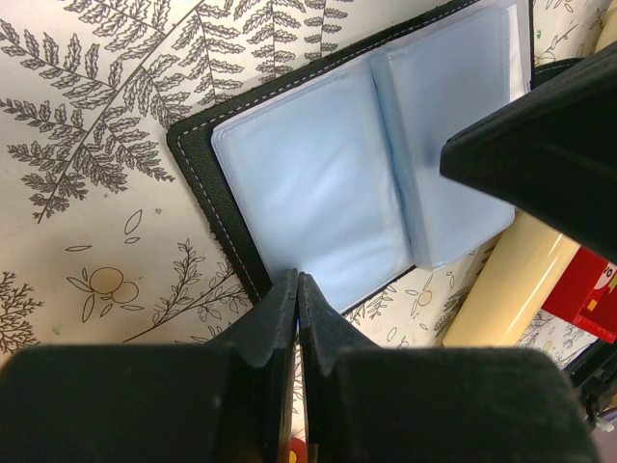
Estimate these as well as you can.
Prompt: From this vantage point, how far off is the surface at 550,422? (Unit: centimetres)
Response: Roughly 3.0 centimetres.

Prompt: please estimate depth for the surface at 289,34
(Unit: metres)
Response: Around 0.123 metres.

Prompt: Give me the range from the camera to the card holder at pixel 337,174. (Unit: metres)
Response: The depth is 0.140 metres.

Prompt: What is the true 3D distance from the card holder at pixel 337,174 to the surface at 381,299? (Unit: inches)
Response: roughly 2.9 inches

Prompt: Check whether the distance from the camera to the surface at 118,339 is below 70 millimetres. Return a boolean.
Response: False

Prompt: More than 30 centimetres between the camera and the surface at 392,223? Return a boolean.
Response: False

